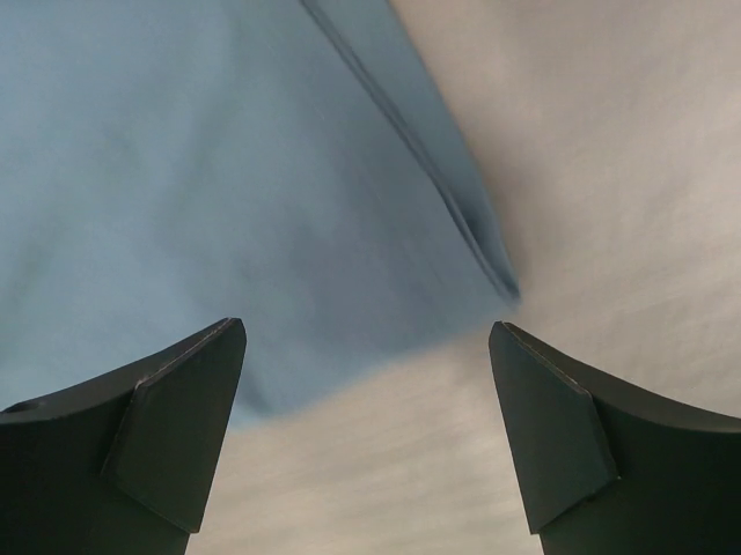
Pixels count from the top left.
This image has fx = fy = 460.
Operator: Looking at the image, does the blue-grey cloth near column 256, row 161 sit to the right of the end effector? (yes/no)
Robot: No
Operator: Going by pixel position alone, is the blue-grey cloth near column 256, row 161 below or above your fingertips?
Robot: Above
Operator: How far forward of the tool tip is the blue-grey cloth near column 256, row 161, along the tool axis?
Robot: Approximately 9.4 cm
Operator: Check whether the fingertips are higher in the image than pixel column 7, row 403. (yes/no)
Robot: Yes
